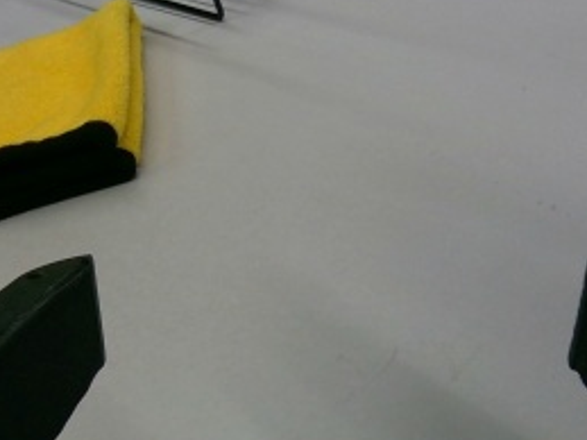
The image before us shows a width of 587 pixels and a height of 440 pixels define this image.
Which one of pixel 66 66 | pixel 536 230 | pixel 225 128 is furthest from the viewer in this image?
pixel 66 66

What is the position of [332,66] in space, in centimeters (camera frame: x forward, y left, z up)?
(26.4, -2.0, 8.1)

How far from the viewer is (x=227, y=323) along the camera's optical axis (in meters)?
0.172

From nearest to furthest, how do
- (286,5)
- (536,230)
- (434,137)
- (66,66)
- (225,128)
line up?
(536,230) → (434,137) → (225,128) → (66,66) → (286,5)

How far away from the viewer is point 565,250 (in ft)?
0.550

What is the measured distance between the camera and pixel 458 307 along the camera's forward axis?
0.161 meters

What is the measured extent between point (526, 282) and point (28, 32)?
37.5 cm

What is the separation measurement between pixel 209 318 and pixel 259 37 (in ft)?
0.625

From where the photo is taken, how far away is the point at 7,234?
22.4 centimetres

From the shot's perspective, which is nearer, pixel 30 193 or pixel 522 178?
pixel 522 178

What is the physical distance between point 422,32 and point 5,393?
10.38 inches

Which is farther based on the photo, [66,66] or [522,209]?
[66,66]

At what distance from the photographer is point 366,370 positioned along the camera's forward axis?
0.152 metres

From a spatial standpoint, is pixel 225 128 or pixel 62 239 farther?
pixel 225 128

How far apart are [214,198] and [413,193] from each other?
84 millimetres

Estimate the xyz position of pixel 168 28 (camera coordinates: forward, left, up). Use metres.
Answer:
(0.328, 0.082, 0.126)

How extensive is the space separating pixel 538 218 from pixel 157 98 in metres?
0.202

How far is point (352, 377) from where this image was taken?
0.498ft

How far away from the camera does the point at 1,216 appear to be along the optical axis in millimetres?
231

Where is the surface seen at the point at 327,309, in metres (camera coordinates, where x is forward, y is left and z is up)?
(0.169, -0.012, -0.031)

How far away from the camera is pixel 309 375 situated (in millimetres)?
154

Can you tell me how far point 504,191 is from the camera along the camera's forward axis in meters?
0.189

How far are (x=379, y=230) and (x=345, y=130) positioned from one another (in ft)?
0.203
